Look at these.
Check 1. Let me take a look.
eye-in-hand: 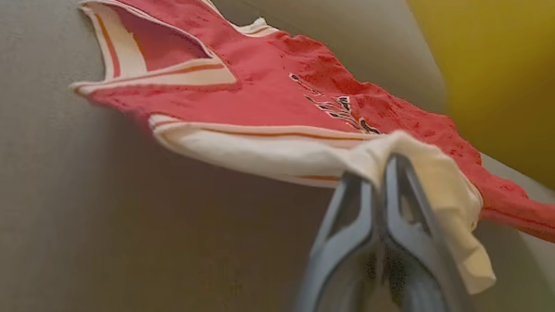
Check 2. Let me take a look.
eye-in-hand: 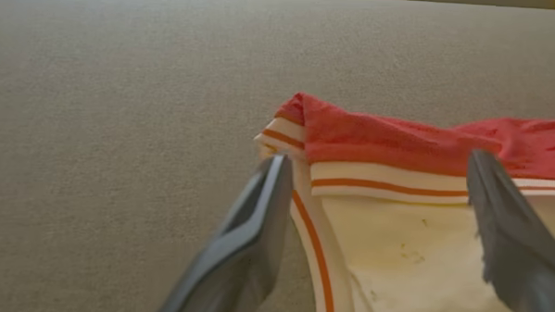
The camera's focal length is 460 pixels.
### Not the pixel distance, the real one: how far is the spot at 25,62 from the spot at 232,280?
Going straight from the spot at 25,62 to the spot at 232,280 covers 318 millimeters.

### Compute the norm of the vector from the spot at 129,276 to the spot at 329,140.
The real-world distance between the spot at 129,276 and the spot at 329,140 is approximately 104 millimeters.

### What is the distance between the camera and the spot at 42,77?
The camera's distance to the spot at 42,77 comes out to 323 millimeters.

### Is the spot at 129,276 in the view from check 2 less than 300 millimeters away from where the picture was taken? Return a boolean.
True

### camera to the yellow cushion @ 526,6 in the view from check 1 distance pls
The camera is separated from the yellow cushion @ 526,6 in the view from check 1 by 728 millimeters.

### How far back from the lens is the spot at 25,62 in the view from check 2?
From where the picture was taken, the spot at 25,62 in the view from check 2 is about 337 millimeters away.

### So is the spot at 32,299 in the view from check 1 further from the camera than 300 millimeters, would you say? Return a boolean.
False

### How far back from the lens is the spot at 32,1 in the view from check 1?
The spot at 32,1 in the view from check 1 is at a depth of 312 millimeters.

